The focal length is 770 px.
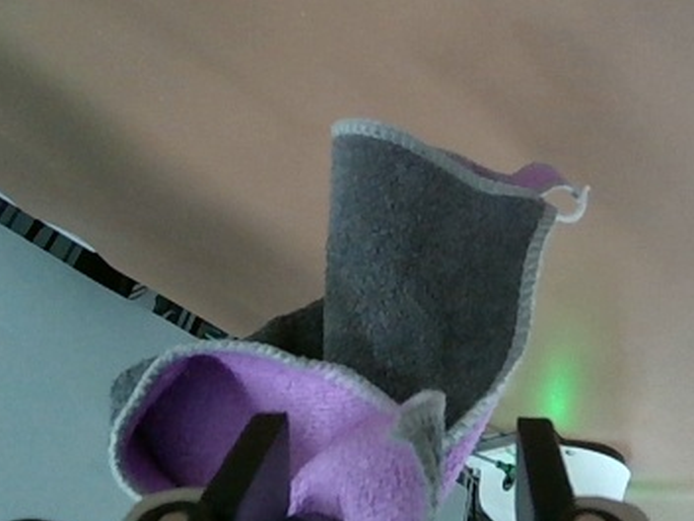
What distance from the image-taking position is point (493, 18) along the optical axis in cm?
43.2

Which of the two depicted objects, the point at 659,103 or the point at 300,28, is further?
the point at 300,28

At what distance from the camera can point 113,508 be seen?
4.417 feet

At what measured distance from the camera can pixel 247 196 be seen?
65.9cm

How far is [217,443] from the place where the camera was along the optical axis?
0.212m

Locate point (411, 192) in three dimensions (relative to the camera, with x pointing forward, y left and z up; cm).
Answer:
(24.2, -2.1, 2.2)

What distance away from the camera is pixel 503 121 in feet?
1.641

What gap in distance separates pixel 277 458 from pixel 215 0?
38.8 centimetres

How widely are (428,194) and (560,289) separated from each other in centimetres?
43.6

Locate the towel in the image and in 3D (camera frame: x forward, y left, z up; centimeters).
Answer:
(424, 287), at (23.7, -2.4, -0.8)

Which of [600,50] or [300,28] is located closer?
[600,50]

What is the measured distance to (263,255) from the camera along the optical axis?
0.735m

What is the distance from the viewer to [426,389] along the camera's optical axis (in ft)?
0.682

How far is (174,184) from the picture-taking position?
67.3 cm

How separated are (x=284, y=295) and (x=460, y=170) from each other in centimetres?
56.0

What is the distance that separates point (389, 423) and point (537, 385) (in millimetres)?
675

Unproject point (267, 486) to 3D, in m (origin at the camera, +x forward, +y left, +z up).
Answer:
(0.150, 0.014, -0.042)

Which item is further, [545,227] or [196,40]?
[196,40]
